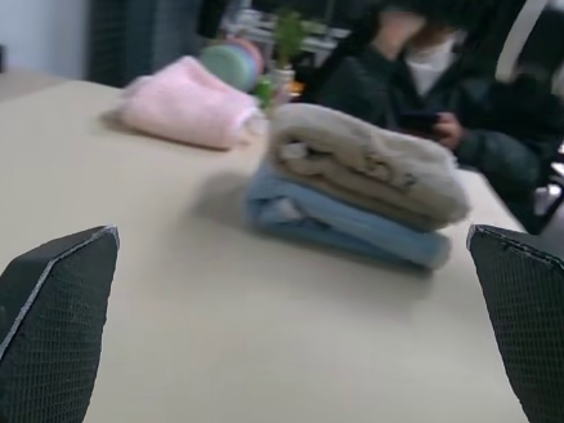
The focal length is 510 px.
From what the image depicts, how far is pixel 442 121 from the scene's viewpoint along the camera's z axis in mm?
937

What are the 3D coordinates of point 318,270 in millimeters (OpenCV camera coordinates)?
(25, 41, 358)

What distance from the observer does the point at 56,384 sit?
0.070 metres

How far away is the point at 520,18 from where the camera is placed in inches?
11.52

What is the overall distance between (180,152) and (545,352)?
478 millimetres

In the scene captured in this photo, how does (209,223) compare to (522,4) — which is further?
(209,223)

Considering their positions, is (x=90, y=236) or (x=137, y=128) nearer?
(x=90, y=236)

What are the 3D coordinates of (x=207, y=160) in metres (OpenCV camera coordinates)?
(-0.077, -0.053, 0.522)

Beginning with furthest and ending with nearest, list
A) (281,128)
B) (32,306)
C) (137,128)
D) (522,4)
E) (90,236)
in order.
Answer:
(137,128), (281,128), (522,4), (90,236), (32,306)

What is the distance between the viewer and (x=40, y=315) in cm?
6.6

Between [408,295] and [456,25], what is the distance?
0.179 m

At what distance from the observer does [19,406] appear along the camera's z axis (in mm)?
60

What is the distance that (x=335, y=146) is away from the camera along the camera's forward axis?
14.87 inches

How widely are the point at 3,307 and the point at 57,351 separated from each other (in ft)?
0.036

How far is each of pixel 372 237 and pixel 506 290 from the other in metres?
0.293

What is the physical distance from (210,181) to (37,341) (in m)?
0.407

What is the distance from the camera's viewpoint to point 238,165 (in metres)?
0.529

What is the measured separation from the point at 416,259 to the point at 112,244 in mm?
315

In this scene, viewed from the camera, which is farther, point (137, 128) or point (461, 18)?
point (137, 128)

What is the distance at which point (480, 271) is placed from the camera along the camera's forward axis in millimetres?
100

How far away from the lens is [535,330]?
82 millimetres

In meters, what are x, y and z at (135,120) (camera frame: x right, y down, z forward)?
(-0.162, -0.101, 0.549)

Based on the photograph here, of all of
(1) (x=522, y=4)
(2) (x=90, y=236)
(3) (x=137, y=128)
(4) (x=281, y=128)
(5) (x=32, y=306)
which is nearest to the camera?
(5) (x=32, y=306)
